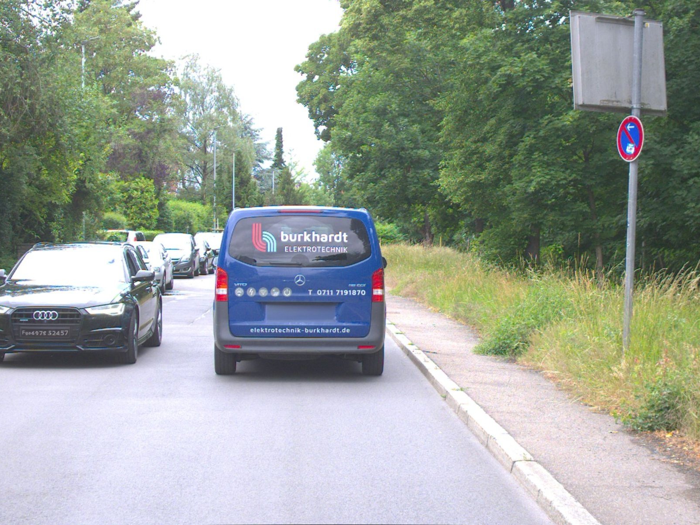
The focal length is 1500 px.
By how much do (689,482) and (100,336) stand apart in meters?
9.66

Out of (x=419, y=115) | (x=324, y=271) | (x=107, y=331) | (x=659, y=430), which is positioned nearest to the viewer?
(x=659, y=430)

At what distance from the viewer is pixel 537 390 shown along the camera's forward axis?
48.6 ft

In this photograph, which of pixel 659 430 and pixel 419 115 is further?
pixel 419 115

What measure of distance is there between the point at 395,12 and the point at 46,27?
8782 mm

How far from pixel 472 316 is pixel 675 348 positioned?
47.2ft

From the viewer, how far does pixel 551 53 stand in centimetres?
3626

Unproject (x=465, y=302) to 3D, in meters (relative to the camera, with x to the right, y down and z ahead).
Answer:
(2.18, 0.75, 28.37)

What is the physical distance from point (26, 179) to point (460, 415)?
26390mm

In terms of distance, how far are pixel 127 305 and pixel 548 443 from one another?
807 centimetres

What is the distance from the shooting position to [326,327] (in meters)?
15.2

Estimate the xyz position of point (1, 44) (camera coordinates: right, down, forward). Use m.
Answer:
(-7.24, -4.50, 30.97)

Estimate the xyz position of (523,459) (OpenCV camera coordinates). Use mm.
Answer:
(1156, 1304, 10033)

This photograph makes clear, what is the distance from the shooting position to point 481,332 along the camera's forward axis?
24.3 metres

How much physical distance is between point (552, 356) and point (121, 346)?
5.00 m

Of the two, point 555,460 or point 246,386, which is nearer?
point 555,460

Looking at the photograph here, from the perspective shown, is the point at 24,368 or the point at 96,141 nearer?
the point at 24,368

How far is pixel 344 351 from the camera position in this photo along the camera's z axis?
1528 cm

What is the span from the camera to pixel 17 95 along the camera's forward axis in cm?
3572

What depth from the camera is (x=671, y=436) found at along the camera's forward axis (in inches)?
434

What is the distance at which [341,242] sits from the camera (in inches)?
602

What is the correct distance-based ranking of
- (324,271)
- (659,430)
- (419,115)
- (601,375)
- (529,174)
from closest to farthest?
(659,430)
(601,375)
(324,271)
(529,174)
(419,115)

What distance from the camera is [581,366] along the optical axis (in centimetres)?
1475
